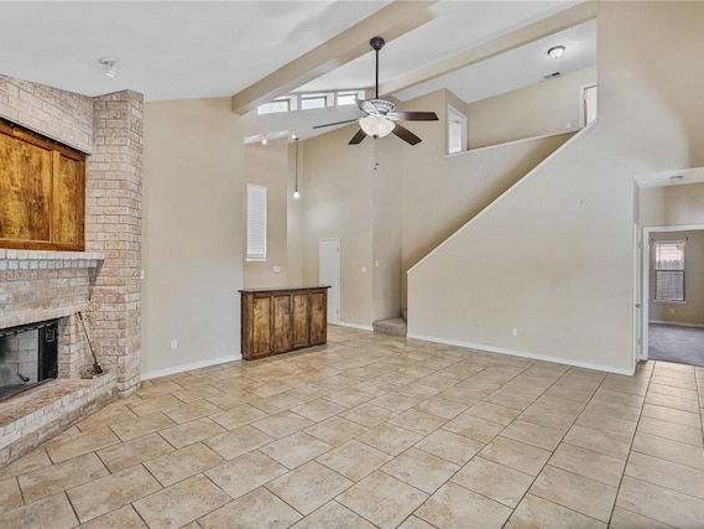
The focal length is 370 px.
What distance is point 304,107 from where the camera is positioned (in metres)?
6.10

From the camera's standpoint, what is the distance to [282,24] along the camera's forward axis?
334cm

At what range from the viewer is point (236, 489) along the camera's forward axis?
238 cm

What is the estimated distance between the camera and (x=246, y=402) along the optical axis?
3.88 metres

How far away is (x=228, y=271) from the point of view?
17.5 feet

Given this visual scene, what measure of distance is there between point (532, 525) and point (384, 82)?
7.23 m

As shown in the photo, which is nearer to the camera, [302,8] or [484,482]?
[484,482]

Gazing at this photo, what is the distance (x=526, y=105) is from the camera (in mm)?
7673

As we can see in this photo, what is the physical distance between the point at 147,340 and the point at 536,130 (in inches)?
308

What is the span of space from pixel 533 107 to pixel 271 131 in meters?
5.41

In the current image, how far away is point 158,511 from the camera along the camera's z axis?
2184 millimetres

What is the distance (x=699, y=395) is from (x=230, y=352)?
5.74 m

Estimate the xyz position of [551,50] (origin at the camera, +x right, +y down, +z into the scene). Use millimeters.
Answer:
(3316, -3558, 6151)

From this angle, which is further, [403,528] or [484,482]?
[484,482]

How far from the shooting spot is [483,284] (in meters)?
6.13

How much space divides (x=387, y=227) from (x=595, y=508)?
637 centimetres

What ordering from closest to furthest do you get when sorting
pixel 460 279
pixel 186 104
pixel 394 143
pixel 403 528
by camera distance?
pixel 403 528 → pixel 186 104 → pixel 460 279 → pixel 394 143

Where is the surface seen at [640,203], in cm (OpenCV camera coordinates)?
(437, -92, 558)

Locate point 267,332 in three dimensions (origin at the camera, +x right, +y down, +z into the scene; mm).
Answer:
(-1258, 1021, 5647)

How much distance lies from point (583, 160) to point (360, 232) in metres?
4.21

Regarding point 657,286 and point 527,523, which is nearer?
point 527,523

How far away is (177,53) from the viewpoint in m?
3.50

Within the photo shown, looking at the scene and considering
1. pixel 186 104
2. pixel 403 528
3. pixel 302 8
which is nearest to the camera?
pixel 403 528
